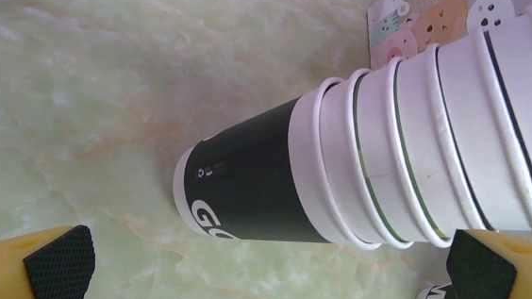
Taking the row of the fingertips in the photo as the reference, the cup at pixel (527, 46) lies above it.
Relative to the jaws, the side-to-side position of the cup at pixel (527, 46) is 3.3 in to the right.
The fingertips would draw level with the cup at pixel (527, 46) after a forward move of 1.9 in.
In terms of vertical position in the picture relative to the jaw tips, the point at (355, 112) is further up.
